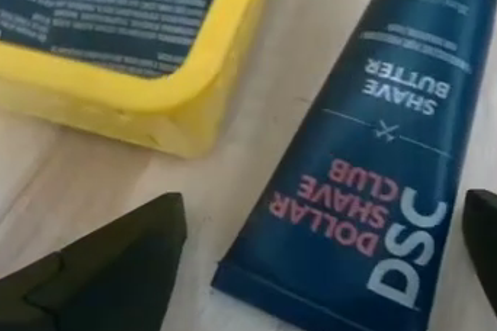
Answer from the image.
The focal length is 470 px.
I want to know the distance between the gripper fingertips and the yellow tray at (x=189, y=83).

0.046m

